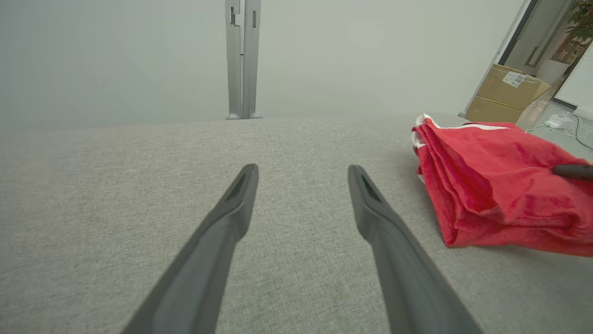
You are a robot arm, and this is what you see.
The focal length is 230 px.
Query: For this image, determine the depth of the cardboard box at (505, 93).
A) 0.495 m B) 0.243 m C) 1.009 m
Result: C
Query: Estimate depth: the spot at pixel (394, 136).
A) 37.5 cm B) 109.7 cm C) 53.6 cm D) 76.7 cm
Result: A
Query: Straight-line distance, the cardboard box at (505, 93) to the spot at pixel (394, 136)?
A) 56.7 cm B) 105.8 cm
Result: B
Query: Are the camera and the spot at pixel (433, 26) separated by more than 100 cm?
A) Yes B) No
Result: B
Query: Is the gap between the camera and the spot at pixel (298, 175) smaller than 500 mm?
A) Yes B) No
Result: A
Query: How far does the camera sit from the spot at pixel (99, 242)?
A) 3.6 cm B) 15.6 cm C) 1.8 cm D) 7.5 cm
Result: B
